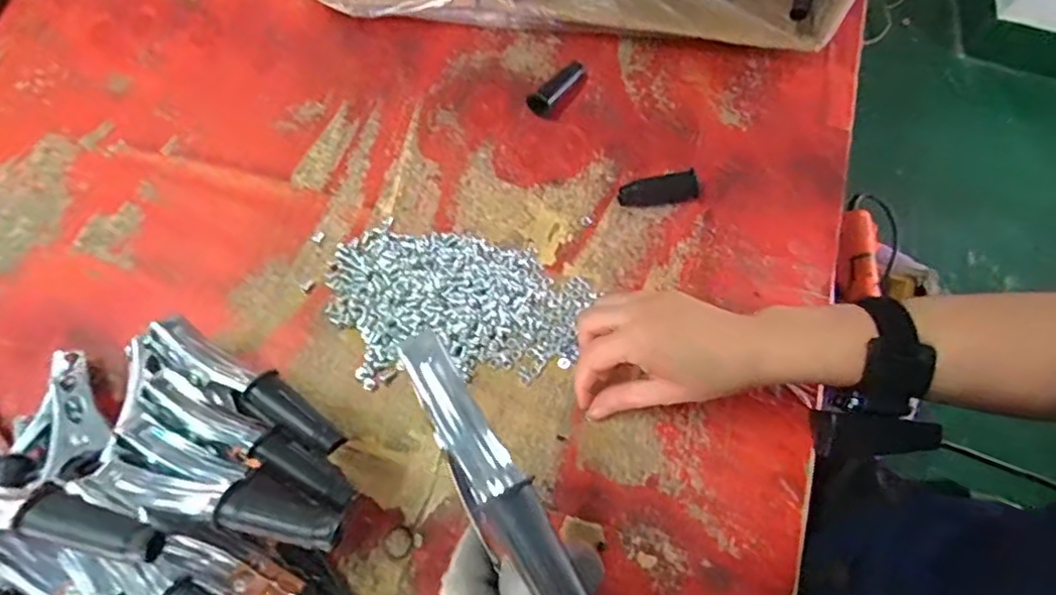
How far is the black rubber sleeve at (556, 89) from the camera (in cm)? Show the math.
Opposite edges: (532, 112), (585, 67)
Real size ≈ 6.1 cm
Apparent size = sqrt((585 - 532)^2 + (112 - 67)^2) = 70 px
Focal length ≈ 600 px
Depth = focal length * real size / apparent size = 600 * 6.1 / 70 = 52.3 cm
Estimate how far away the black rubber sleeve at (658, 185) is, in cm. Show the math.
Opposite edges: (617, 200), (699, 183)
Real size ≈ 6.9 cm
Apparent size = sqrt((699 - 617)^2 + (200 - 183)^2) = 84 px
Depth = focal length * real size / apparent size = 600 * 6.9 / 84 = 49.3 cm
